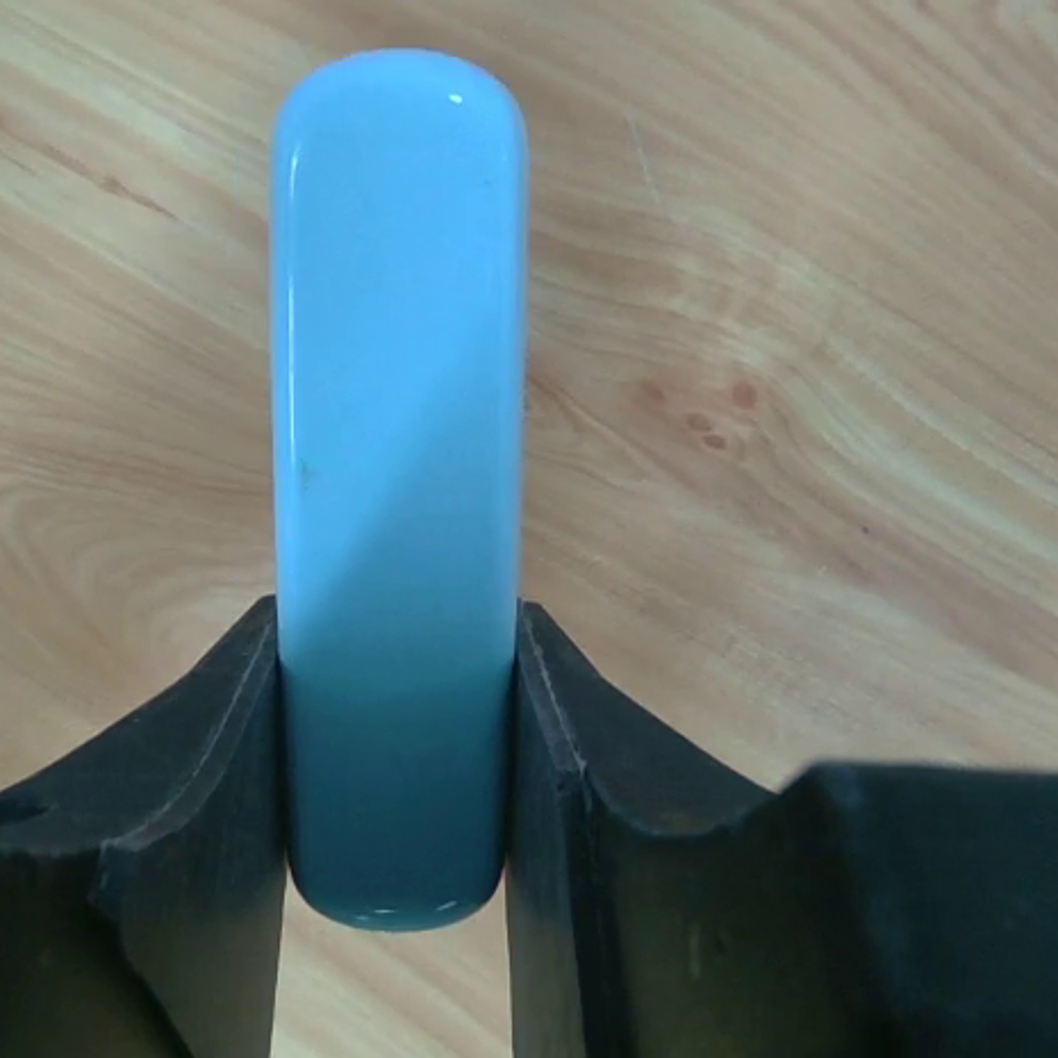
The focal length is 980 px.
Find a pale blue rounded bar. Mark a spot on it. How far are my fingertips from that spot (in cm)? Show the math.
Where the fingertips would meet: at (353, 625), depth ≈ 14.9 cm
Pale blue rounded bar: at (399, 164), depth ≈ 10.5 cm
Forward = object depth - fingertip depth = 10.5 - 14.9 = -4.4 cm
Right of the fingertips ≈ 0.7 cm
Down from the fingertips ≈ -5.5 cm
Distance = sqrt(forward^2 + right^2 + down^2) = sqrt((-4.4)^2 + 0.7^2 + (-5.5)^2) = 7.1 cm
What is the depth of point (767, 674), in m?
0.209
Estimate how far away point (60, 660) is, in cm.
24.3
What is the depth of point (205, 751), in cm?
8.9
